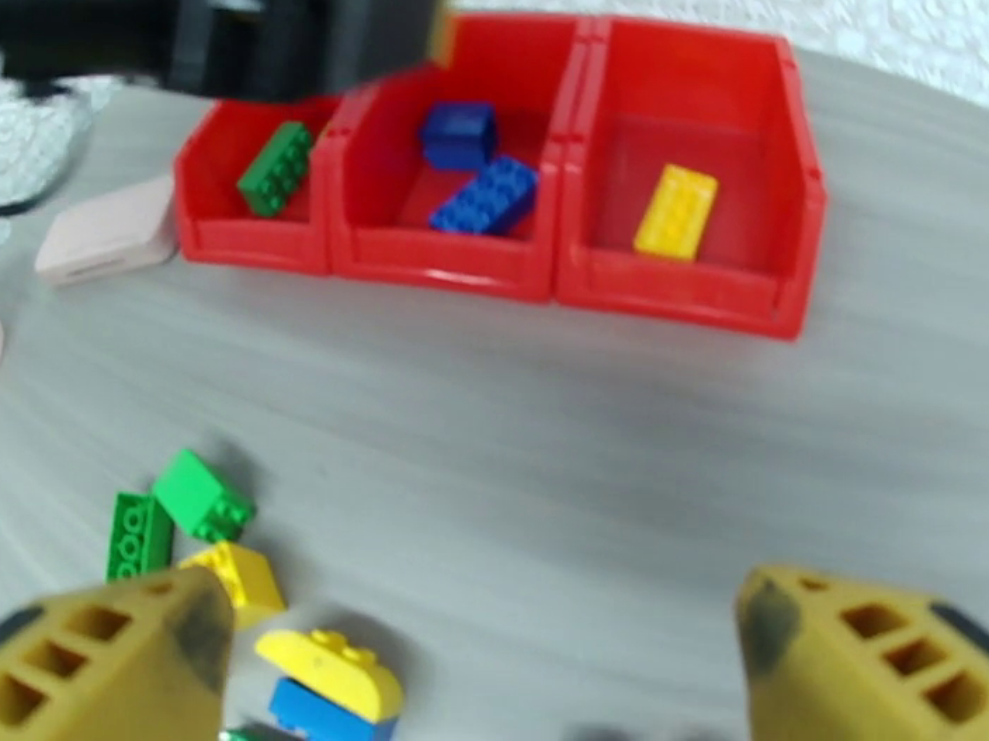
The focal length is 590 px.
Operator: With only the camera's flash lighting them and equally reflective surfaces, which should I tell someone will look dimmer, the yellow lego located at <318, 658> or the green lego located at <278, 170>?
Robot: the green lego
Operator: If you edit the photo so the blue lego located at <458, 132> and the green lego located at <278, 170> trade places, would the green lego located at <278, 170> then be on the left or right of the blue lego located at <458, 132>?
Robot: right
Operator: If the picture were flipped upside down, would the yellow lego located at <318, 658> be above the green lego located at <278, 170>?
Robot: yes
Operator: To set a cup down as far from the green lego located at <278, 170> as possible, which side of the image should it go on, right or left?
Robot: right
Operator: Which vertical rule-of-thirds line is the yellow lego located at <318, 658> nearer to: left or right?
Robot: left
